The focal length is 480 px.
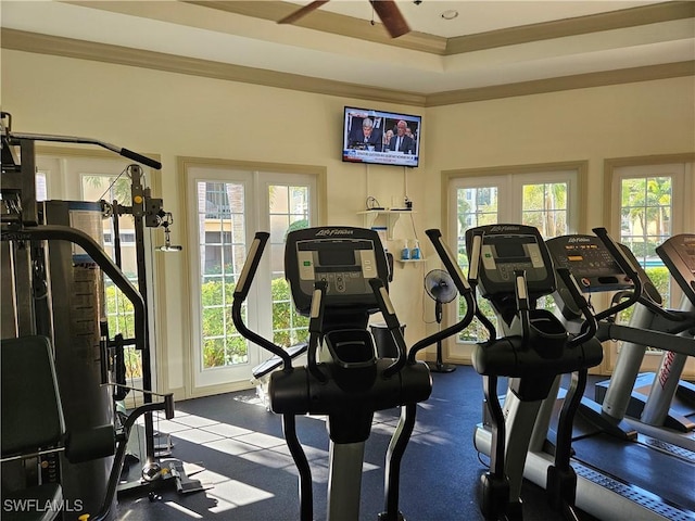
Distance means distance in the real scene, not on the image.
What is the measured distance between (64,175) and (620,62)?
5095 millimetres

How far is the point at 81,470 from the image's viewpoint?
243cm

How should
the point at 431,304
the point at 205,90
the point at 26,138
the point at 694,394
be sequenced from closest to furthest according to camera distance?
1. the point at 26,138
2. the point at 694,394
3. the point at 205,90
4. the point at 431,304

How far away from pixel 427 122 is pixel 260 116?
1961 mm

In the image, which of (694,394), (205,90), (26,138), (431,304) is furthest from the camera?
(431,304)

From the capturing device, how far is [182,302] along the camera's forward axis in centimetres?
440

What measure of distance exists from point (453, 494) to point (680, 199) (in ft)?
12.5

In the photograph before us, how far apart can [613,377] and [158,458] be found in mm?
3184

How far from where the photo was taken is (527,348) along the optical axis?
2111 millimetres

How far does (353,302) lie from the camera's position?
1.78 m

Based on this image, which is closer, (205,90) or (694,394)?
(694,394)

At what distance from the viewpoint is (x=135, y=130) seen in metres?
4.13

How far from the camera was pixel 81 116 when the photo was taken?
155 inches

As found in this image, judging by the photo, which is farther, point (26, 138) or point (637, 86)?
point (637, 86)

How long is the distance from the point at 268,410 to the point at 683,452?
118 inches

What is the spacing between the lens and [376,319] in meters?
5.24

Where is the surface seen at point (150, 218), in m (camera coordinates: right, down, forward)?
(-1.16, -0.25, 2.83)

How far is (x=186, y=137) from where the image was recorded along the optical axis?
435 cm

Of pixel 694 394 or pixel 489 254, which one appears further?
pixel 694 394

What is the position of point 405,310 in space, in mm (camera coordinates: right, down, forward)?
(671, 583, 5527)

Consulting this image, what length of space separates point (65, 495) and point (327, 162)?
3.67m

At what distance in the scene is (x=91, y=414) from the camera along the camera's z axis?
2426 mm

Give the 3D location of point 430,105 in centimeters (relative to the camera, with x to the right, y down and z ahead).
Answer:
(95, -177, 546)
